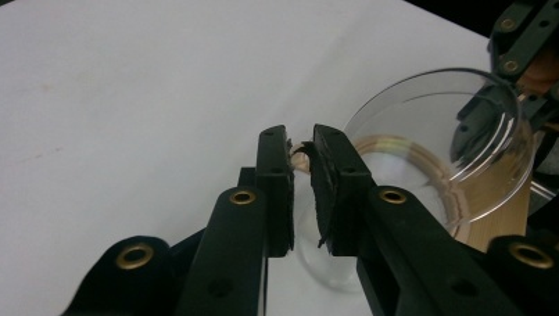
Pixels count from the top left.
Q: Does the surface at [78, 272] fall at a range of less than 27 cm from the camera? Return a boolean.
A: True
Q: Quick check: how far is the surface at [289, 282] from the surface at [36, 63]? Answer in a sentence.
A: From the surface at [289, 282] to the surface at [36, 63] it is 30.5 cm.
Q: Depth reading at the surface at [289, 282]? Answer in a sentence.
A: In camera coordinates, the surface at [289, 282] has a depth of 22.0 cm.
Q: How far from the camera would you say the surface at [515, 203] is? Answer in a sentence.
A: The range from the camera to the surface at [515, 203] is 30.4 cm.
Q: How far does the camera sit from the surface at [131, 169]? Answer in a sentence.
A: Along the camera's viewing axis, the surface at [131, 169] is 24.3 cm out.
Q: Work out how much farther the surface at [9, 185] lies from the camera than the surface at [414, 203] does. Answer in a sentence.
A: The depth of the surface at [9, 185] minus the depth of the surface at [414, 203] comes out to 14.5 cm.
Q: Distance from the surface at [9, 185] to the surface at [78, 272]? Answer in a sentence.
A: The straight-line distance between the surface at [78, 272] and the surface at [9, 185] is 8.9 cm.
